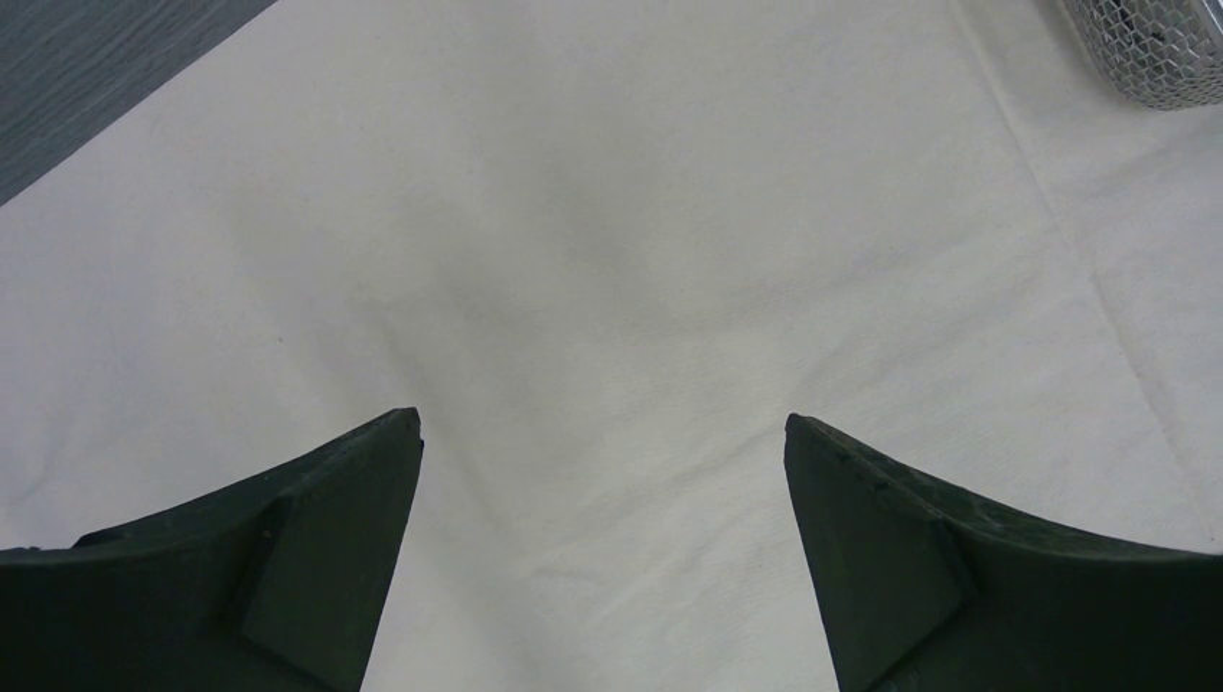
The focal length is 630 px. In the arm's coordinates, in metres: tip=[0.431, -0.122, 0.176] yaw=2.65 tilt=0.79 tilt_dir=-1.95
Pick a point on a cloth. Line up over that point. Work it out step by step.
Cloth: pixel (635, 224)
Where the gripper would land: (641, 358)
Offset right in the image ≈ -0.002 m
Offset up in the image ≈ 0.063 m
Image right, in the arm's axes = (cos(yaw), sin(yaw)) = (cos(2.65), sin(2.65)) = (-0.882, 0.472)
Image up, in the arm's axes = (-sin(yaw), cos(yaw)) = (-0.472, -0.882)
Move = offset right × image right + offset up × image up = -0.002 × (-0.882, 0.472) + 0.063 × (-0.472, -0.882) = (-0.028, -0.057) m
Goal = tip + move = (0.431, -0.122) + (-0.028, -0.057) = (0.403, -0.179) m
Distance to move = √((-0.028)² + (-0.057)²) = 0.064 m
Lined up already (within 0.02 m)? 0.064 ≥ 0.02, so no
